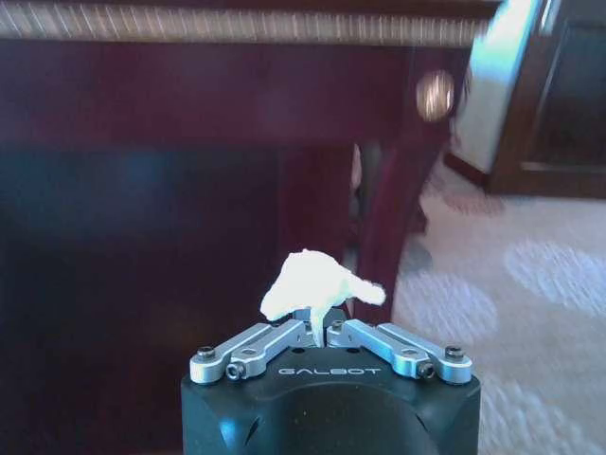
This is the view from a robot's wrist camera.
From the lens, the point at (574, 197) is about 189.3 centimeters away.
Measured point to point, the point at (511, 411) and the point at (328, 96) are 86.7 centimeters apart.
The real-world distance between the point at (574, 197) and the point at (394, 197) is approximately 188.7 centimeters.
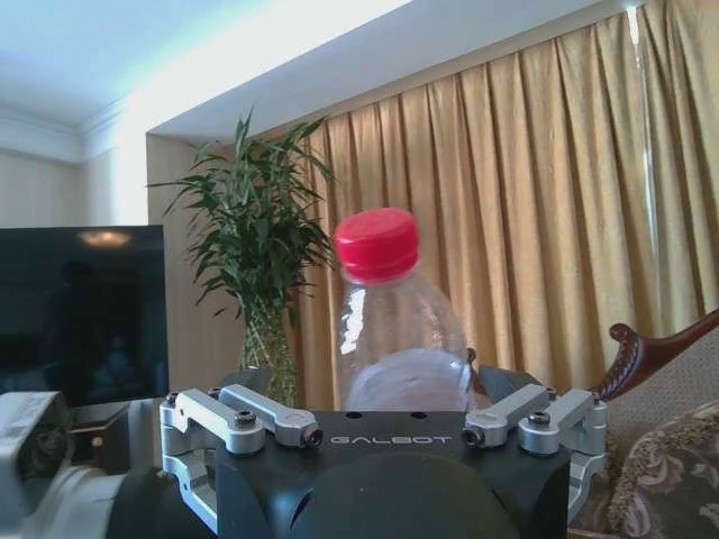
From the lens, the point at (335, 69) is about 215.5 centimeters away.
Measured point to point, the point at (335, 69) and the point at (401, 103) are 58.6 centimeters apart.
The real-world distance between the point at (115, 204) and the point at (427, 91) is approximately 209.5 centimeters.
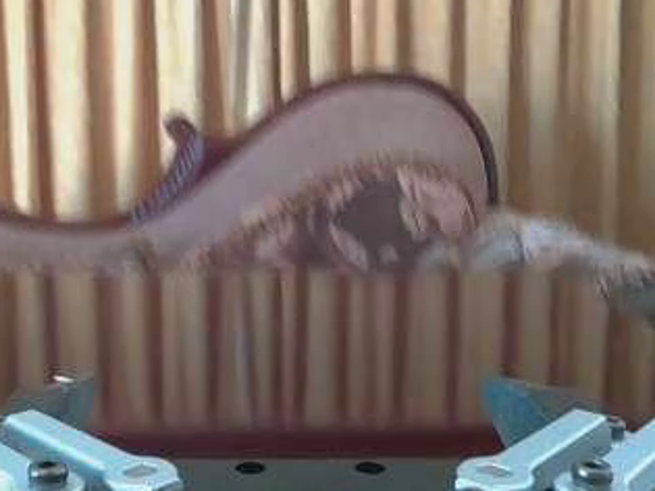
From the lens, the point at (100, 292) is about 80.3 centimeters away.
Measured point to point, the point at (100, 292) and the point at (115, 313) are 8.2 centimeters apart.
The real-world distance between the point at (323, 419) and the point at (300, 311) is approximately 24.0 centimeters.
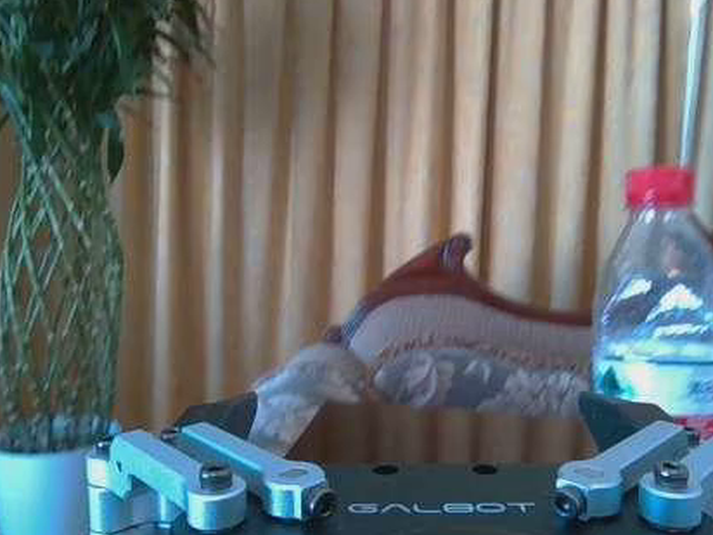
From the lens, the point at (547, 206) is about 222.2 centimeters away.
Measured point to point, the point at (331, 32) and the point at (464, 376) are 133.8 centimeters apart.
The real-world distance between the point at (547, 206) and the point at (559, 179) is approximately 9.8 centimeters.
